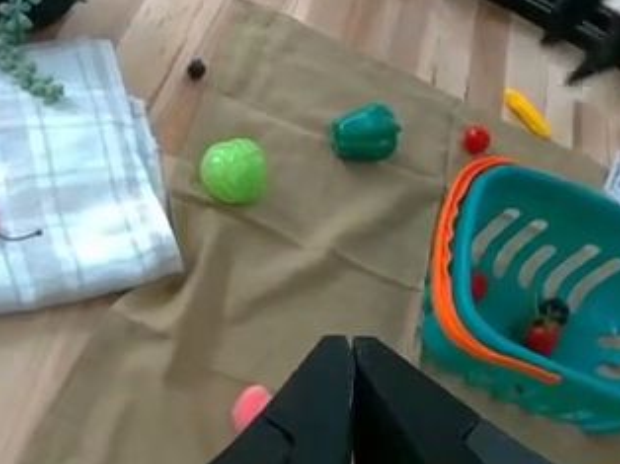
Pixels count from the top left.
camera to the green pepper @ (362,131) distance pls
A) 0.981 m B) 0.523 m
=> B) 0.523 m
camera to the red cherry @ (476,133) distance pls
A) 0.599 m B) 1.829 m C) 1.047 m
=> A) 0.599 m
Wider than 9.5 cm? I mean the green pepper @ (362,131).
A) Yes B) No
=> B) No
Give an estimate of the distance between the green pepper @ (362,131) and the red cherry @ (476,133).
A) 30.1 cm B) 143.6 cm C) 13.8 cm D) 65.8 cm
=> C) 13.8 cm
